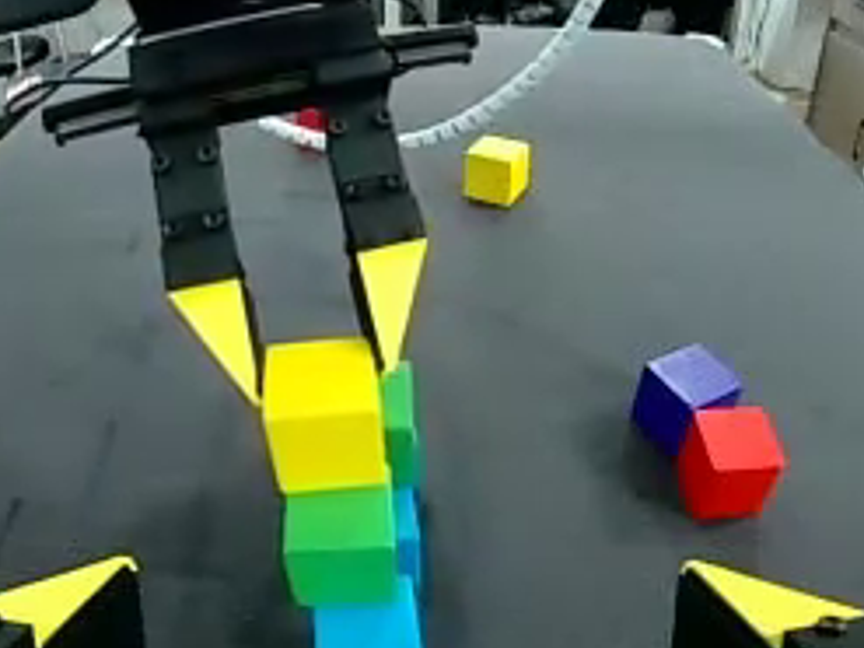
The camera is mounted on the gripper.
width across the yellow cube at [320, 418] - 30 mm
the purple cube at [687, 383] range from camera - 274 mm
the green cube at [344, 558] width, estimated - 31 mm
